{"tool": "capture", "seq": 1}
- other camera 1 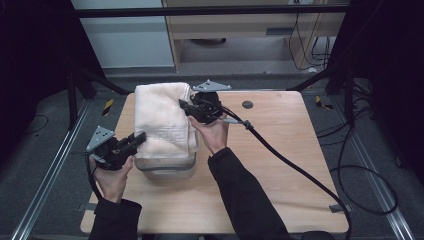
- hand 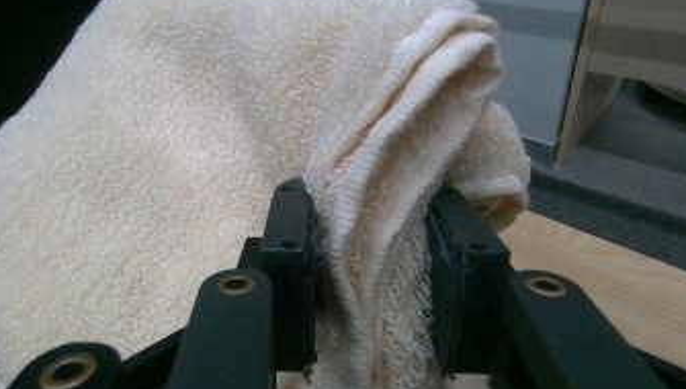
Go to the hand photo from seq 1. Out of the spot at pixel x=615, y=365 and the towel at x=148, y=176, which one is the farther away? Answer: the towel at x=148, y=176
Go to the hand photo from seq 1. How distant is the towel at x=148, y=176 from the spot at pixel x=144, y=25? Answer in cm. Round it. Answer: 5cm
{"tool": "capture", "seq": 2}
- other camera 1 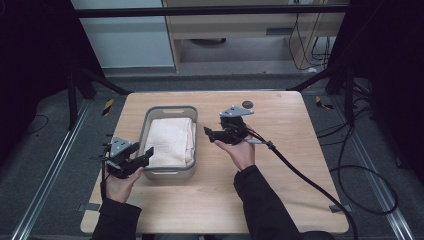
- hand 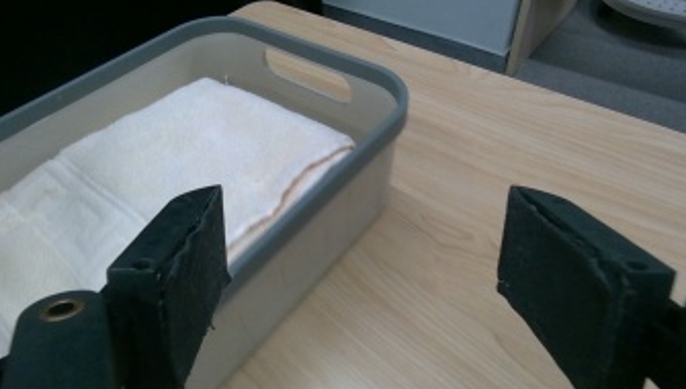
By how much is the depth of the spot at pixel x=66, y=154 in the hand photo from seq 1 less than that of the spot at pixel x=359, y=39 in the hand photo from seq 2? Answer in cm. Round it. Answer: 34cm
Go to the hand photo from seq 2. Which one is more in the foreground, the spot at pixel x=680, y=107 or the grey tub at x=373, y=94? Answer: the grey tub at x=373, y=94
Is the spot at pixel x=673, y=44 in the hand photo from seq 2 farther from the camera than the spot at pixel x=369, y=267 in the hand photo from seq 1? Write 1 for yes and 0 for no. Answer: 1
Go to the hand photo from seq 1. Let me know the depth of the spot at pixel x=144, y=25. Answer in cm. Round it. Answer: 14cm
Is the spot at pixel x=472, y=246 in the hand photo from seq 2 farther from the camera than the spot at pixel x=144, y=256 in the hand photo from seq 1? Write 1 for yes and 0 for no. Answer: 1
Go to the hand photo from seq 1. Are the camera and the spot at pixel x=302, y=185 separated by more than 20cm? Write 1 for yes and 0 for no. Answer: 0
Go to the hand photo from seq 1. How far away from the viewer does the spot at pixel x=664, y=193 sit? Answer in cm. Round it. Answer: 129cm
